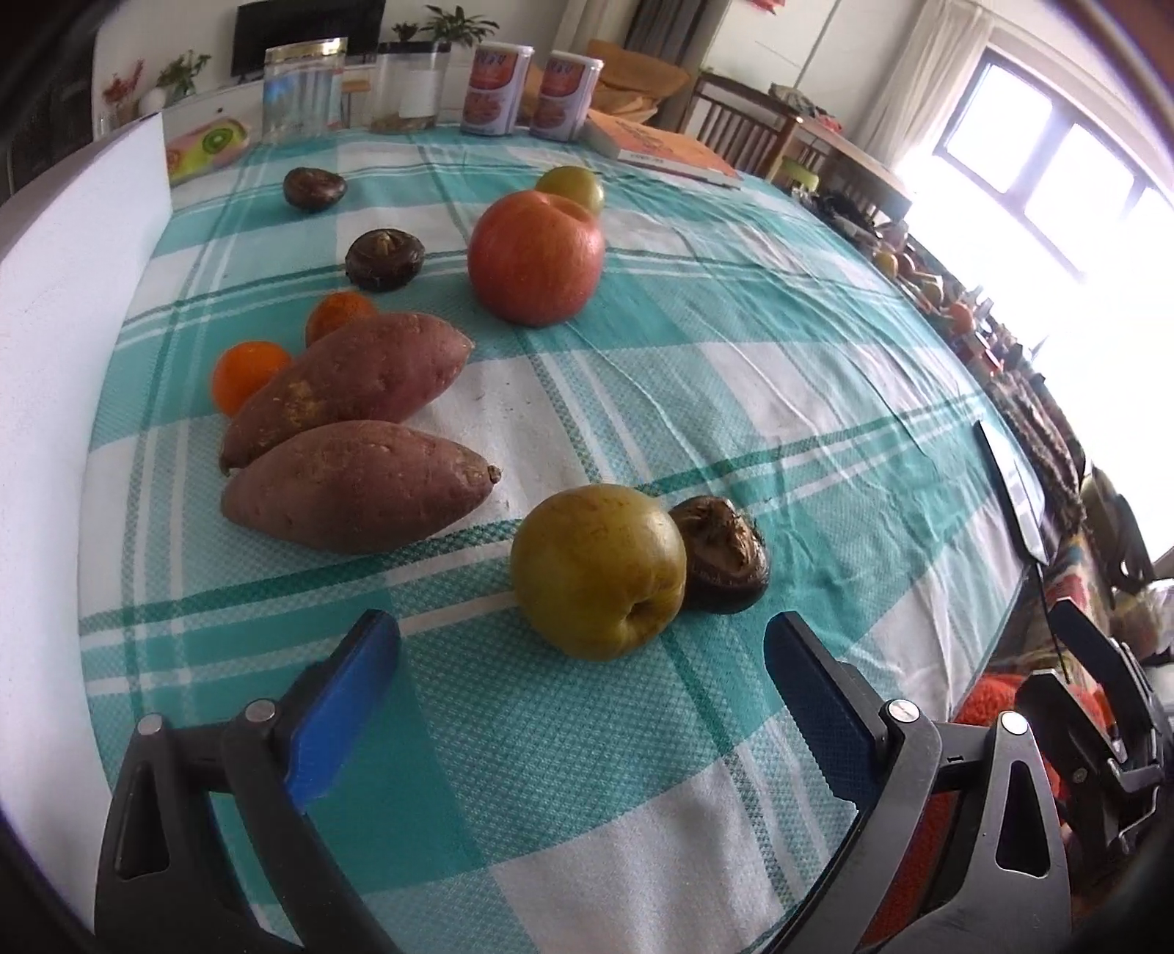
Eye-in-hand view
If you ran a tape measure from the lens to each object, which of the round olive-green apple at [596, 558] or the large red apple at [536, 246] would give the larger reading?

the large red apple

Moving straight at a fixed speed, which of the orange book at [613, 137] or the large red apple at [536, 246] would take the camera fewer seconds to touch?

the large red apple

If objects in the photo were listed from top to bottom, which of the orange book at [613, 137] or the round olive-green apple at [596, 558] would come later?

the round olive-green apple

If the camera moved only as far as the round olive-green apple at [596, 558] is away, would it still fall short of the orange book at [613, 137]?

yes

